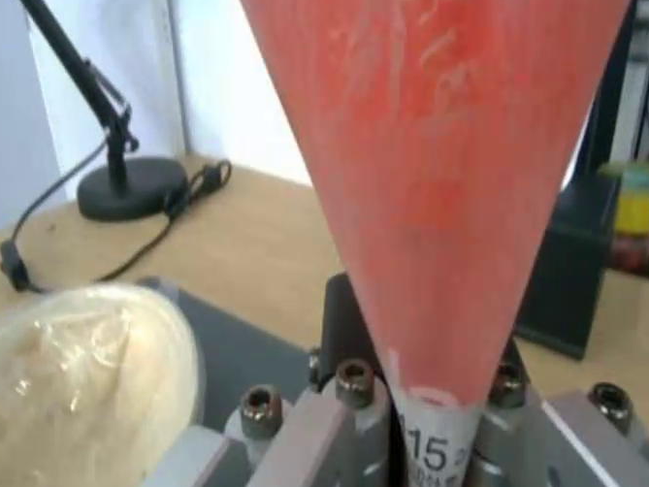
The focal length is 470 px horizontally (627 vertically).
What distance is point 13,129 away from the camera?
3.143ft

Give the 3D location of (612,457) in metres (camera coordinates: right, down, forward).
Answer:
(0.043, 0.024, 0.066)

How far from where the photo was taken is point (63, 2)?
2.747 feet

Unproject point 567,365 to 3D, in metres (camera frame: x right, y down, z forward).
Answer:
(0.200, 0.075, 0.366)

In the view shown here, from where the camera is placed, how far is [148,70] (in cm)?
79.5

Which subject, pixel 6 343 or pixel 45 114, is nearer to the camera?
pixel 6 343

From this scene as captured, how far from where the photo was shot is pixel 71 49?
0.644 meters

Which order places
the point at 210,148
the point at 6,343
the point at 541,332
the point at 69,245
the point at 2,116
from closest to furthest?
the point at 6,343 < the point at 541,332 < the point at 69,245 < the point at 210,148 < the point at 2,116

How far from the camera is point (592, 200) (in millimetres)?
381

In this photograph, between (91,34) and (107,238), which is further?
(91,34)

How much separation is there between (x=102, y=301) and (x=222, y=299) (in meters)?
0.139

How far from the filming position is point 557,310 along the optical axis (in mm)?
370

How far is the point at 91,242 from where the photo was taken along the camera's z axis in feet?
1.891

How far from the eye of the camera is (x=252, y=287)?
1.581 feet

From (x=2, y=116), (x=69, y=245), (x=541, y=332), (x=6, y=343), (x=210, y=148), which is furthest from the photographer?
(x=2, y=116)

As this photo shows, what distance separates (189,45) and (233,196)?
24.1 centimetres

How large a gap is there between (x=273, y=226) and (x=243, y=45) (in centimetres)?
24.8

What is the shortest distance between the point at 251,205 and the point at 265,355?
27.7 centimetres

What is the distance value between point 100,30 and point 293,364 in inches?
25.52

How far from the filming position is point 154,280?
0.495 m

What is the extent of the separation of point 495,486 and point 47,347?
0.314m

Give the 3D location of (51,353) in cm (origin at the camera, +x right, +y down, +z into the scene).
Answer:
(-17.9, 5.5, 31.9)

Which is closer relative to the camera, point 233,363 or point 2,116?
point 233,363
